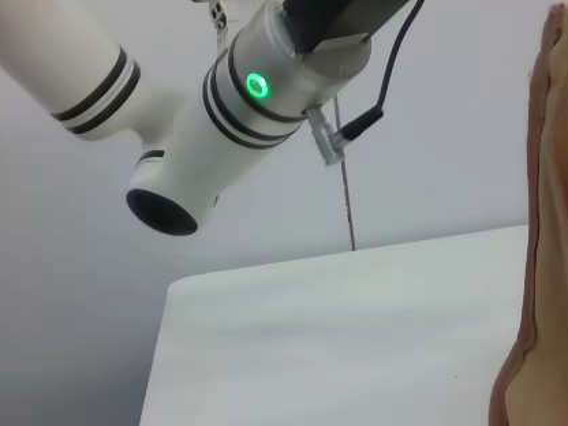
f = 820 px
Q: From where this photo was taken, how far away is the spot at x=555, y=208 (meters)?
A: approximately 0.326 m
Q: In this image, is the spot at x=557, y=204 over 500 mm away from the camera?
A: nope
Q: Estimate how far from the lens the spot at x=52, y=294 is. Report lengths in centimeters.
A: approximately 86.3 cm
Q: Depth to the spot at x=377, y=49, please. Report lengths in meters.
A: approximately 0.815 m
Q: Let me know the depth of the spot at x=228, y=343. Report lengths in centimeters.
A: approximately 63.5 cm
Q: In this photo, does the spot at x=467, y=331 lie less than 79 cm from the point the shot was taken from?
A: yep
